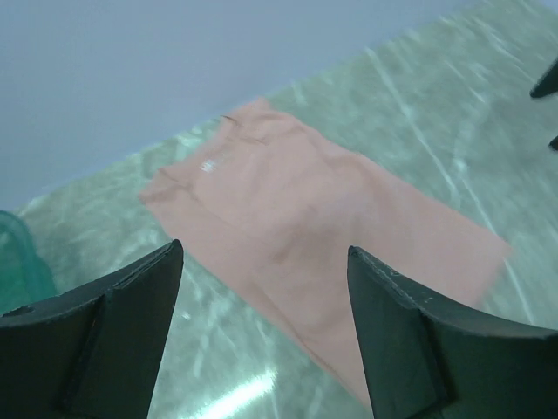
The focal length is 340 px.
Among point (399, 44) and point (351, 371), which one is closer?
point (351, 371)

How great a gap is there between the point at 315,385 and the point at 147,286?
299mm

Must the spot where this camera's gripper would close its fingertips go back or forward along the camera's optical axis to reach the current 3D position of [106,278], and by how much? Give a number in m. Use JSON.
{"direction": "back", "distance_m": 0.046}

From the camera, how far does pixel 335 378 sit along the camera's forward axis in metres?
0.354

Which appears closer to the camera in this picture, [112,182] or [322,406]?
[322,406]

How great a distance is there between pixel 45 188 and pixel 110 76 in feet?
0.672

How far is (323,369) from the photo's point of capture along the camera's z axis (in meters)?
0.359

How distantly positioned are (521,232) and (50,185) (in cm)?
64.4

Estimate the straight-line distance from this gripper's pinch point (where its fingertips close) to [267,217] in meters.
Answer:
0.304

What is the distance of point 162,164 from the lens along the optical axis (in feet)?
1.679

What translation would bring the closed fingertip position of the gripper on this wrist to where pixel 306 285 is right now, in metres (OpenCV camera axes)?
(0.040, 0.070, 0.254)

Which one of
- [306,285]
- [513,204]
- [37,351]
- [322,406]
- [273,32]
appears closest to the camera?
[37,351]

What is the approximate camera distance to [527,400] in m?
0.047

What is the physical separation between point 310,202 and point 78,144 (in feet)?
1.094

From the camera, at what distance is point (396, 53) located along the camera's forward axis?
586 millimetres

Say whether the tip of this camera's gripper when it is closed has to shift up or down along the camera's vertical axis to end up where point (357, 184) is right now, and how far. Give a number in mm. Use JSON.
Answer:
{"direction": "up", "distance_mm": 55}

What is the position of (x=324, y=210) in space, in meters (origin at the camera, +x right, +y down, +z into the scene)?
(0.062, -0.001, 0.450)

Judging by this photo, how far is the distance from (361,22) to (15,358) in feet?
2.043

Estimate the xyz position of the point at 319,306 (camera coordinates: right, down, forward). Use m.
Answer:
(0.048, 0.109, 0.391)

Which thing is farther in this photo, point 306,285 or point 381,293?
point 306,285

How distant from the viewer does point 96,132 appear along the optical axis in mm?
473

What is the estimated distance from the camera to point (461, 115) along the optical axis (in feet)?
1.666

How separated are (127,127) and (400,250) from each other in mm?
411

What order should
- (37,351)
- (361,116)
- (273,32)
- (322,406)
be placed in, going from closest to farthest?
(37,351) < (322,406) < (273,32) < (361,116)

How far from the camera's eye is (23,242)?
0.372 m

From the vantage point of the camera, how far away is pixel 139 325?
105 millimetres

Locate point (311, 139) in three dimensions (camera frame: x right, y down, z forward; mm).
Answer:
(51, -108, 510)
